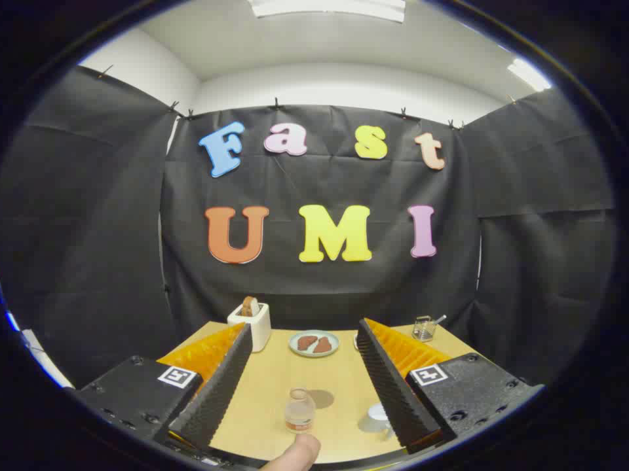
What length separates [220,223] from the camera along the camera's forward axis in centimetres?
91.7

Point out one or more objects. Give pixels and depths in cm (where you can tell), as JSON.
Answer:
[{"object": "plate", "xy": [314, 343], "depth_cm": 70.8}, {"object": "small clear bottle", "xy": [299, 411]}, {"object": "white toaster", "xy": [251, 324]}, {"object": "round brown coaster", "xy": [322, 398], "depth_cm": 42.0}, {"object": "small glass holder", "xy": [424, 328]}, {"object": "white cup", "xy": [378, 416]}]

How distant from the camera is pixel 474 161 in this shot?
93.9cm

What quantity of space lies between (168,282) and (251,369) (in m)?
0.684

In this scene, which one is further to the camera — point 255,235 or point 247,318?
point 255,235

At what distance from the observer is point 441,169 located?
38.74 inches

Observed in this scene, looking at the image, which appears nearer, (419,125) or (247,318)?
(247,318)

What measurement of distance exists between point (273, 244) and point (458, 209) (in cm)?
99.2

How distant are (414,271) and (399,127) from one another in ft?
2.880

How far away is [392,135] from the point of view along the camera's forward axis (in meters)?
0.970

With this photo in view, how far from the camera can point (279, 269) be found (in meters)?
0.929

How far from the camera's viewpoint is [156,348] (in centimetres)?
71.6

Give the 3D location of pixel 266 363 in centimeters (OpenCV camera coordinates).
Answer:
(-15.6, 48.9, 58.4)

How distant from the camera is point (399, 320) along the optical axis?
96.2 cm

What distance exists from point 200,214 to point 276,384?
34.58 inches

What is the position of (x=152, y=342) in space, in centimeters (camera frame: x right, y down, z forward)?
(-79.8, 60.5, 70.9)

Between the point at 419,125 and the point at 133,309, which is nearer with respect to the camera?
the point at 133,309

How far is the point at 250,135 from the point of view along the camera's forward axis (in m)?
0.930
